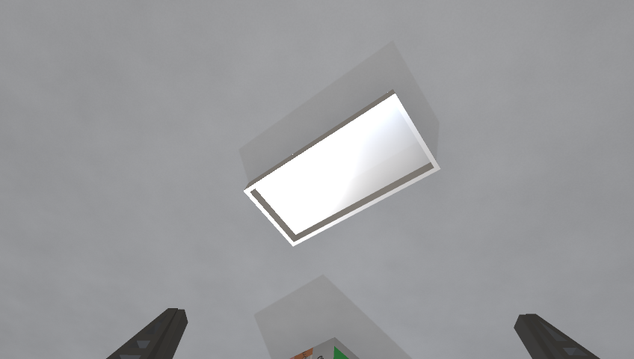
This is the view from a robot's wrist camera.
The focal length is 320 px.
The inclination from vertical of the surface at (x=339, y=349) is 0 deg.
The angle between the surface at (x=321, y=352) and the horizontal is 90 deg.
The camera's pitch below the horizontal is 62 deg.
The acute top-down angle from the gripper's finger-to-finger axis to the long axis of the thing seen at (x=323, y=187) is 36 deg.
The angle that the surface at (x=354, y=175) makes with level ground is 0 deg.
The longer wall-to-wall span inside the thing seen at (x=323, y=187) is 99 mm.
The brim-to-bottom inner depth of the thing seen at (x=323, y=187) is 8 mm.
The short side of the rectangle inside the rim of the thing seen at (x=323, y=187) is 45 mm.
